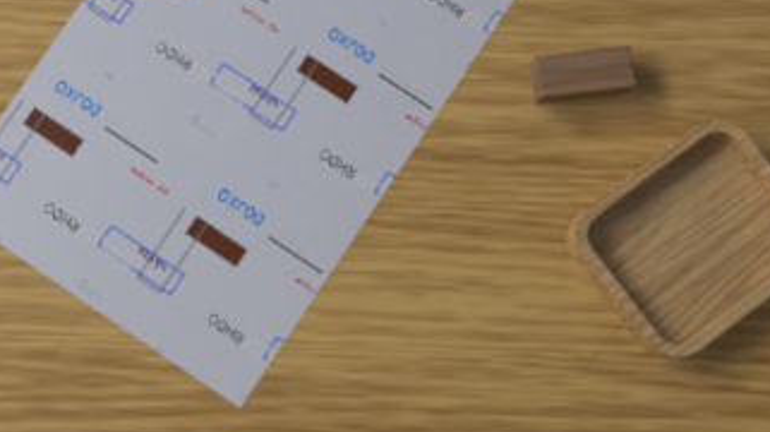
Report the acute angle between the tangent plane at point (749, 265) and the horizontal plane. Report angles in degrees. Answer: approx. 0°
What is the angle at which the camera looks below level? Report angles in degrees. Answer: approx. 81°
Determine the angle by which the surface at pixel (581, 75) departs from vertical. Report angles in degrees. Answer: approx. 90°
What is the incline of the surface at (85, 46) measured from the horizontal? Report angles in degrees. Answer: approx. 0°
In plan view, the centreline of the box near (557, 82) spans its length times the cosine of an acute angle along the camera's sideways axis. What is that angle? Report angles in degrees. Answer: approx. 7°
